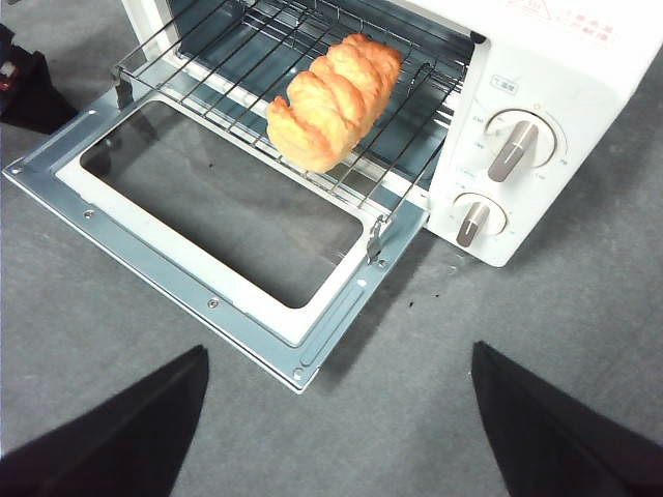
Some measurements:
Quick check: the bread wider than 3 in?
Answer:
No
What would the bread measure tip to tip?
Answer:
4.2 in or so.
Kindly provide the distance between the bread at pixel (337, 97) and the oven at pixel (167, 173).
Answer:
7.4 in
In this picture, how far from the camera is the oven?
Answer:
The depth is 16.3 in.
